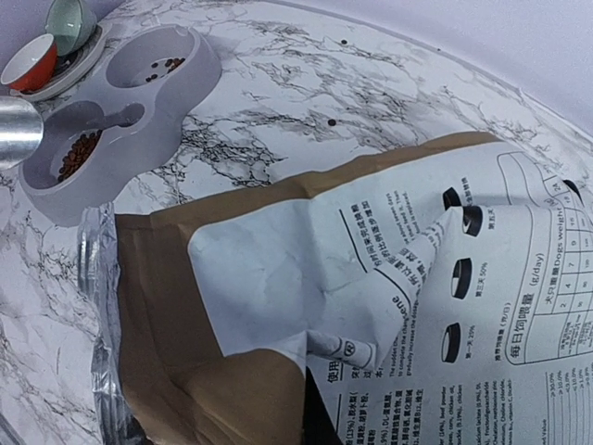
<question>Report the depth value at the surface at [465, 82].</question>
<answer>36.9 cm</answer>
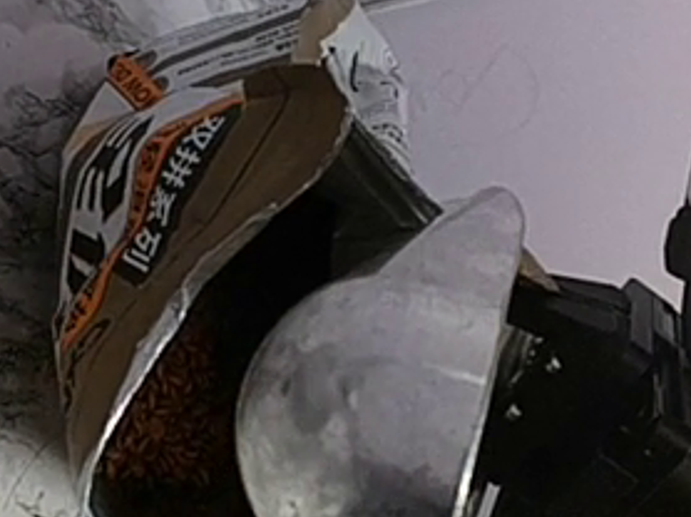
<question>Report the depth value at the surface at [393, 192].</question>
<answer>23.0 cm</answer>
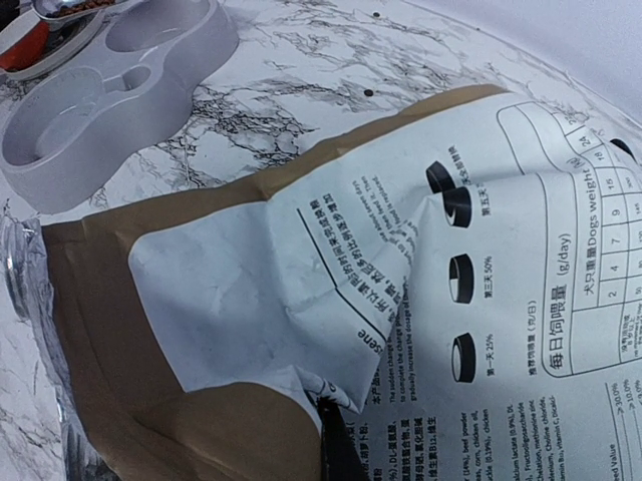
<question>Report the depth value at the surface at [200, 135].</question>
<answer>29.0 cm</answer>
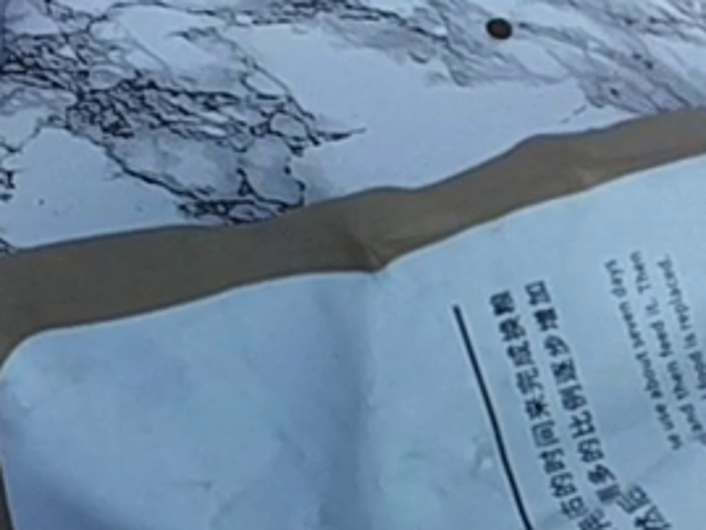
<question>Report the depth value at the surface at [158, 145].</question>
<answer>27.4 cm</answer>
